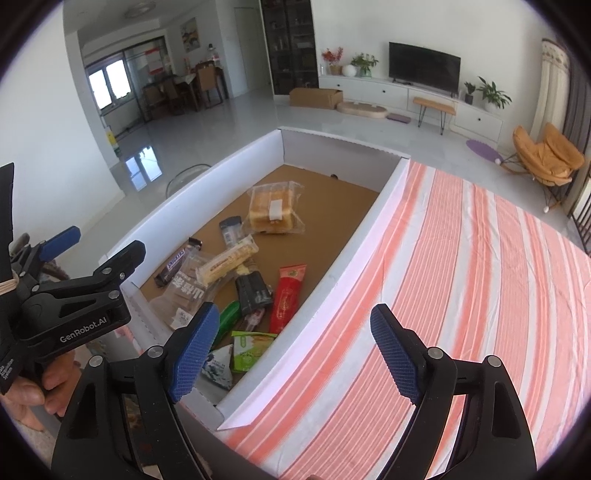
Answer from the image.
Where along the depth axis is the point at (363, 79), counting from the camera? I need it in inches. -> Depth: 84.1 in.
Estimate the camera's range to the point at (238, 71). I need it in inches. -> Depth: 131.2 in.
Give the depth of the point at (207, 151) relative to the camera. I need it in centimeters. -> That's 202.2 cm.
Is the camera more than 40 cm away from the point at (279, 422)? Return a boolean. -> false
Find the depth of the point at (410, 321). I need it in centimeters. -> About 26.4 cm.
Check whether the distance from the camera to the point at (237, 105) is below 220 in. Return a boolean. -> true
